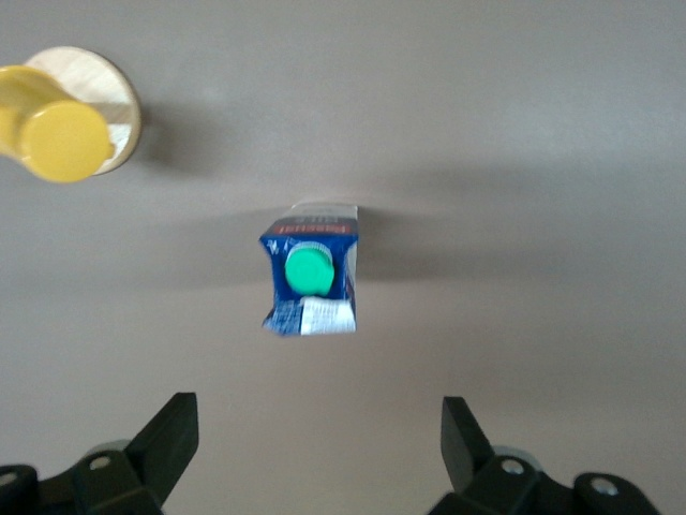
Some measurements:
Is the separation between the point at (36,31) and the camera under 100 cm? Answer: yes
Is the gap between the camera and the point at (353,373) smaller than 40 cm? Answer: no
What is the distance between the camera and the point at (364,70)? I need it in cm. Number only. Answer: 44.0
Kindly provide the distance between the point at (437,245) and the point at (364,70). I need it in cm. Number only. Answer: 20.8
